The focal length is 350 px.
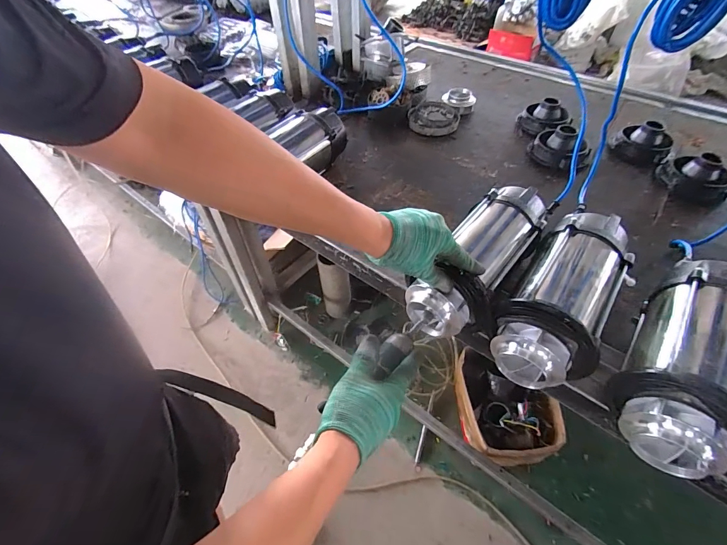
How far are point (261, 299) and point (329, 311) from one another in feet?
0.926

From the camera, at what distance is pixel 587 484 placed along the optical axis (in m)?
1.143

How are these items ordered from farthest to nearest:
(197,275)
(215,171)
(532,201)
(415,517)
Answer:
(197,275)
(415,517)
(532,201)
(215,171)

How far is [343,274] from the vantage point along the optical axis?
4.291 ft

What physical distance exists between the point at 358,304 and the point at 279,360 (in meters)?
0.405

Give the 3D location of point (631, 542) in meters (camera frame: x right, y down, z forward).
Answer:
(0.792, 0.800, 1.038)

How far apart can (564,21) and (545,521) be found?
1.304 meters

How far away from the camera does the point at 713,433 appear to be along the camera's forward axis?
1.211ft

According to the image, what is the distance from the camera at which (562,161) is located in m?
0.834

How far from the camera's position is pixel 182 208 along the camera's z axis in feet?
4.854

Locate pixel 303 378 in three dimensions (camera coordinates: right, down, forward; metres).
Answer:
(-0.233, 0.413, 1.370)

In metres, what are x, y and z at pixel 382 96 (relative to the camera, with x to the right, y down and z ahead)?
(0.054, -0.495, 0.985)

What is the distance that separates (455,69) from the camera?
1286 millimetres

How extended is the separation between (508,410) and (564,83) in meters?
1.077

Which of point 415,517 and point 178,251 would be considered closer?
point 415,517

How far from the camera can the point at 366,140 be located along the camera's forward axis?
95.5cm

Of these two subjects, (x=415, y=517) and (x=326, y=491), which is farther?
(x=415, y=517)

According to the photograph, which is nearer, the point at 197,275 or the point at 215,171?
the point at 215,171

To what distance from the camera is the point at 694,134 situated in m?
0.952

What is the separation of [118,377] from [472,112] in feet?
3.609

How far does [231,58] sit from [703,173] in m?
1.505

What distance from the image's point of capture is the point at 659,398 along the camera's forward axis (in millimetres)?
400

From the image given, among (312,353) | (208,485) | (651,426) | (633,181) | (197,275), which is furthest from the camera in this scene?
(197,275)
